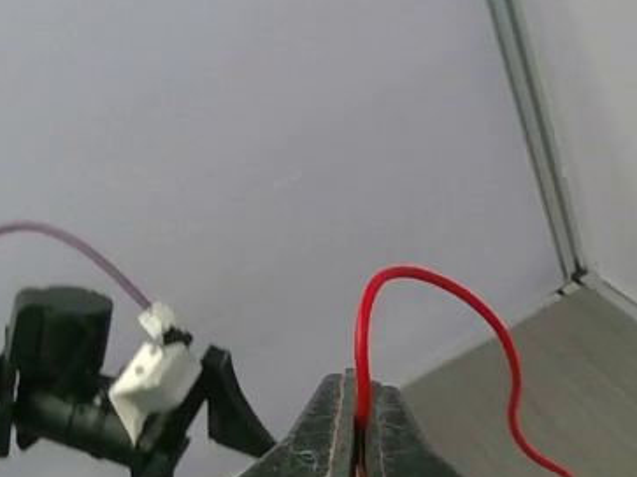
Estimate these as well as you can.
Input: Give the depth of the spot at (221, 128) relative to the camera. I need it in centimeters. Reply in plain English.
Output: It's roughly 86.3 cm from the lens.
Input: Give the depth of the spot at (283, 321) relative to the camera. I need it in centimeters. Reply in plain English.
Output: It's roughly 97.6 cm from the lens.
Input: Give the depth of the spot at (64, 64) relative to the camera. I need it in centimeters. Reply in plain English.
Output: It's roughly 79.6 cm from the lens.
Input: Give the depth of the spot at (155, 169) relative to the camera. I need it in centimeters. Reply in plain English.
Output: It's roughly 86.0 cm from the lens.
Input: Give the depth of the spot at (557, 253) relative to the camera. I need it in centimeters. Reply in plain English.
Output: It's roughly 105.3 cm from the lens.
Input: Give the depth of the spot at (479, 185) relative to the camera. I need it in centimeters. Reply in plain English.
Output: It's roughly 97.9 cm from the lens.
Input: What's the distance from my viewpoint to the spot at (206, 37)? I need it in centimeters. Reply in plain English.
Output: Somewhere near 82.3 cm.
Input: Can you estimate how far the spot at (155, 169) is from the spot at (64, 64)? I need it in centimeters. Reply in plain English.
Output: Roughly 13.9 cm.
